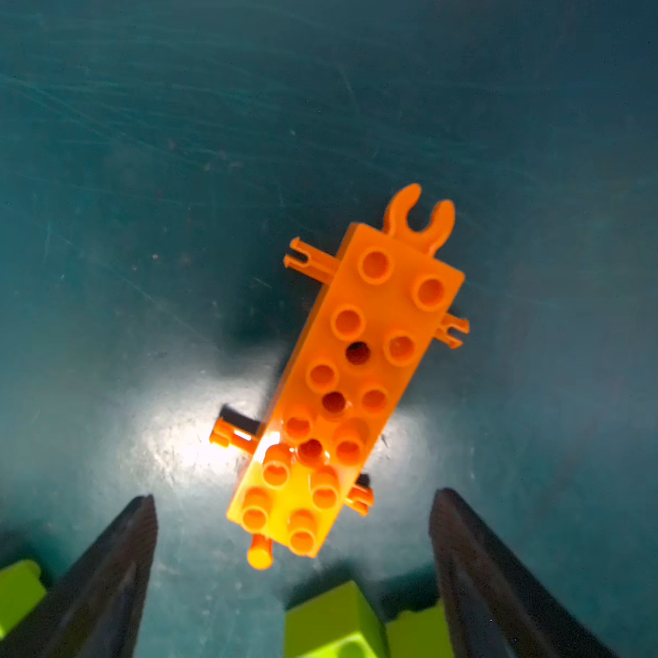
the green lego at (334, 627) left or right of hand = Right
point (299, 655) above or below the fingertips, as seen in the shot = Below
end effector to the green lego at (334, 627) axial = 6 millimeters
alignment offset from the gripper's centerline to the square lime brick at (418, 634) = Right 50 millimeters, down 69 millimeters
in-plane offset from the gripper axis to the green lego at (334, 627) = Right 21 millimeters, down 65 millimeters
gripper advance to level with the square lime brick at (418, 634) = 6 millimeters
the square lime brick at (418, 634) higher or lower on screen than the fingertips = Lower
